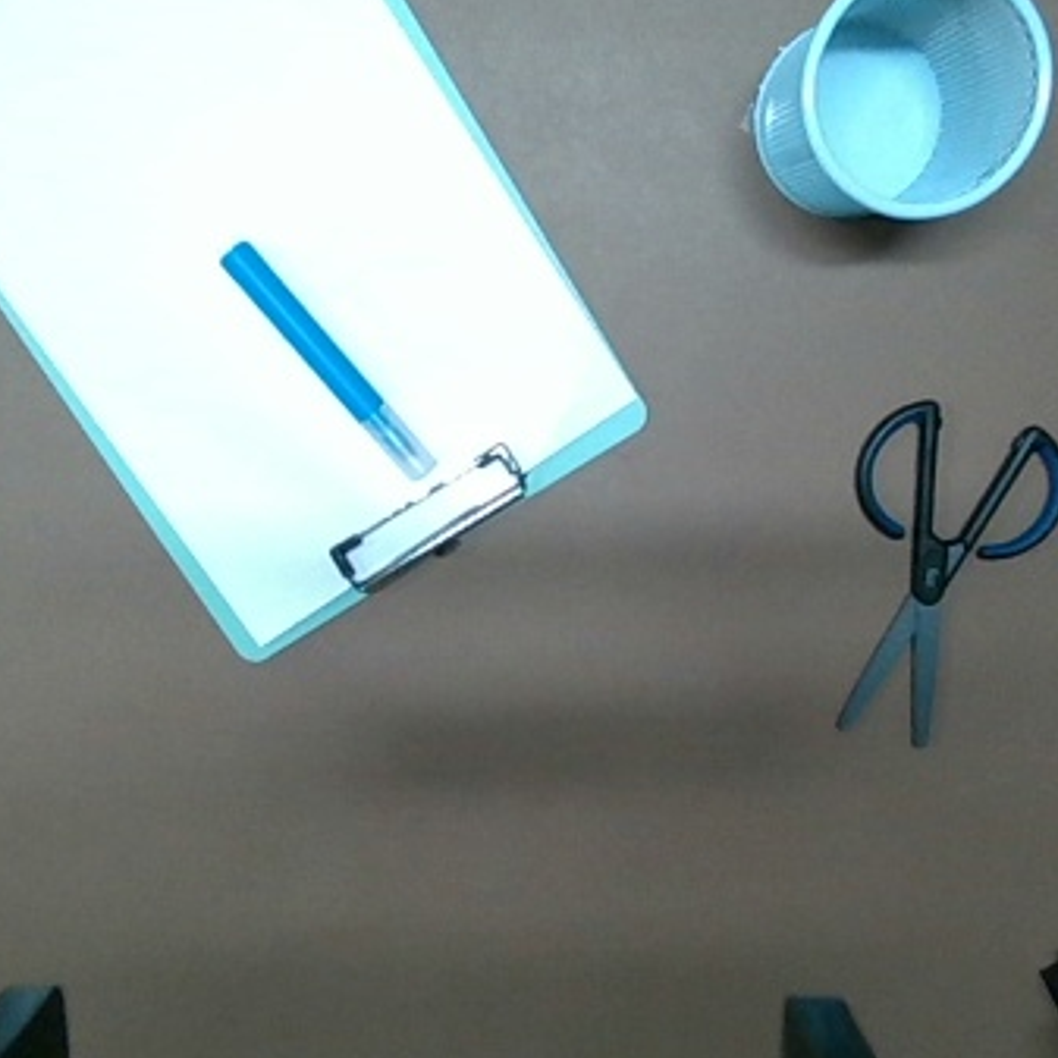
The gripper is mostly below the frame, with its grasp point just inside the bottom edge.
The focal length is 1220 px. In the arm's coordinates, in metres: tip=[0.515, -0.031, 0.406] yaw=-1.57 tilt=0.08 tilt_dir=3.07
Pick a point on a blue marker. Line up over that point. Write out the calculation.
Blue marker: at (252, 274)
Going straight down, the gripper lands at: (488, 544)
Offset right in the picture ≈ -0.100 m
Offset up in the picture ≈ 0.122 m
Picture right, in the arm's axes = (cos(yaw), sin(yaw)) = (cos(-1.57), sin(-1.57)) = (0.001, -1.000)
Picture up, in the arm's axes = (-sin(yaw), cos(yaw)) = (1.000, 0.001)
Move = offset right × picture right + offset up × picture up = -0.100 × (0.001, -1.000) + 0.122 × (1.000, 0.001) = (0.122, 0.100) m
New position = tip + move = (0.515, -0.031) + (0.122, 0.100) = (0.637, 0.069) m
Length of the move = √(0.122² + 0.100²) = 0.158 m
Lined up already (within 0.02 m)? 0.158 ≥ 0.02, so no
